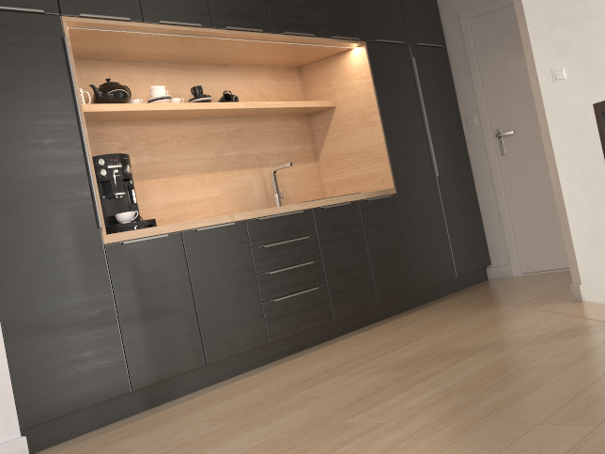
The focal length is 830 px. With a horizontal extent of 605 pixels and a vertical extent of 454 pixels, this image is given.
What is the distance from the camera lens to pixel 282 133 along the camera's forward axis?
234 inches

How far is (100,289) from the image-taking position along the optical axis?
3.75 metres

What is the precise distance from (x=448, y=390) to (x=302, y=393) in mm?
715

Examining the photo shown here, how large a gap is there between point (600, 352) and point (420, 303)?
2.59 meters

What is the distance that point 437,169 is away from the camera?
6351 mm

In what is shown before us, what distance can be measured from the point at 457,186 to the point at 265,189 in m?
1.71

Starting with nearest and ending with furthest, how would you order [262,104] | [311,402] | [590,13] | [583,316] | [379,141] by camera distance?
1. [311,402]
2. [583,316]
3. [590,13]
4. [262,104]
5. [379,141]

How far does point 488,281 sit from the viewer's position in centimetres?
672

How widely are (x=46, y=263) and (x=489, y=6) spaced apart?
4.38 metres

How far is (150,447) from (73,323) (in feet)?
2.46

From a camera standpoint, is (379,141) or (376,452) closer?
(376,452)

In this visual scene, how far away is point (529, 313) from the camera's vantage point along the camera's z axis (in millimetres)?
4730

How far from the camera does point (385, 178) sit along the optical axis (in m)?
5.89

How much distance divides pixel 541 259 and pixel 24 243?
433cm

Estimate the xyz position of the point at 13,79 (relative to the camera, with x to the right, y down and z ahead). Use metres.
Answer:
(-1.26, -0.64, 3.54)

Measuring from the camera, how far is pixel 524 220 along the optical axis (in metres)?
6.62

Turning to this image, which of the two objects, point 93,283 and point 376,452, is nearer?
point 376,452

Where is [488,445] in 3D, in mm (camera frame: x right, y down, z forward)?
(529, 624, 2458)

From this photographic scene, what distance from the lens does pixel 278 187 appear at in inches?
229

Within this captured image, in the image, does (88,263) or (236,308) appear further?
(236,308)

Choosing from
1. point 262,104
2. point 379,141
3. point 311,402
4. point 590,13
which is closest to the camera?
point 311,402

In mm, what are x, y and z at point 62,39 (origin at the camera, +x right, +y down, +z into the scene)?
(-1117, -871, 3787)

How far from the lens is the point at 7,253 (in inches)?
134
